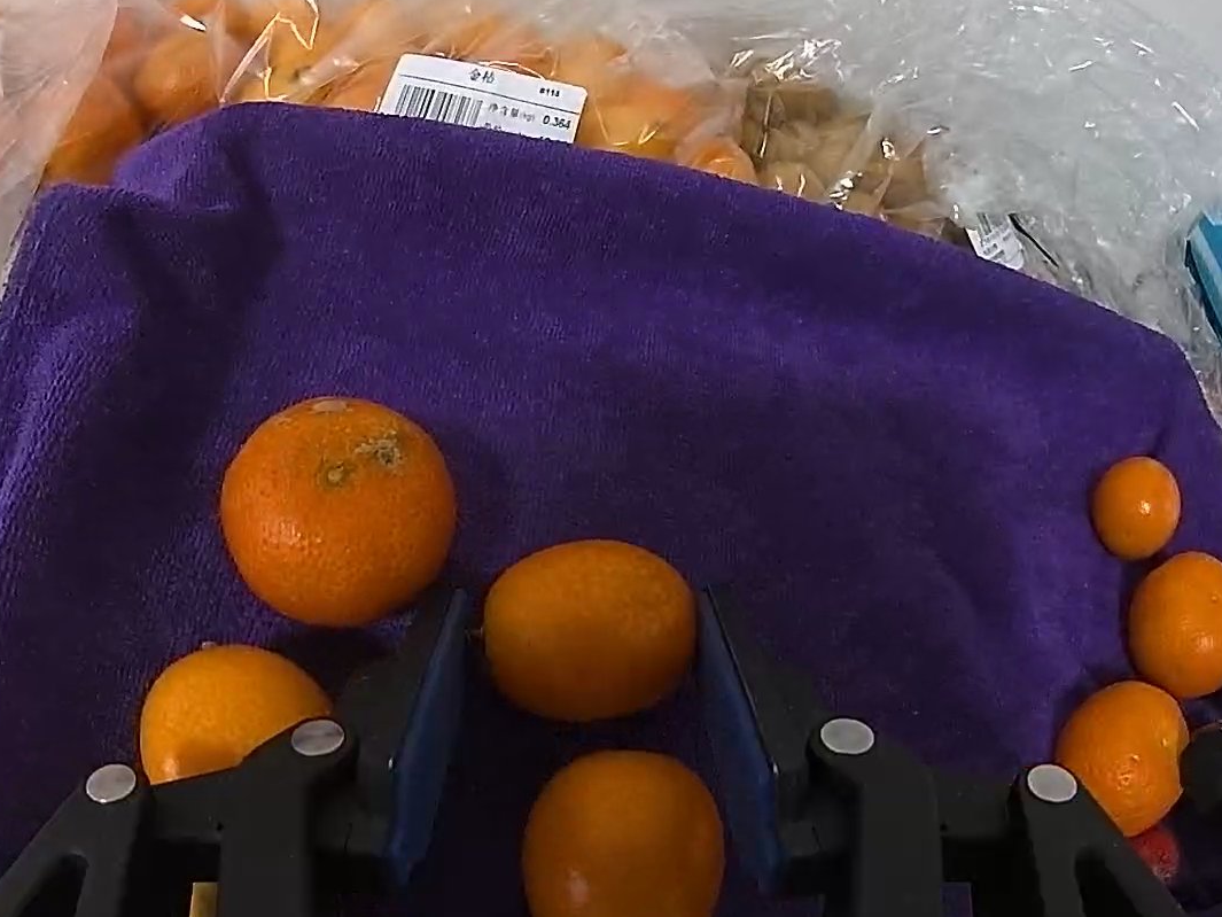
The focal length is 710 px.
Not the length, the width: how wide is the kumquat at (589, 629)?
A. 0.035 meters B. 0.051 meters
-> A
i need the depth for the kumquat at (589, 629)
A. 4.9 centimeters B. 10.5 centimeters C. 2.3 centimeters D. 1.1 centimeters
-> B
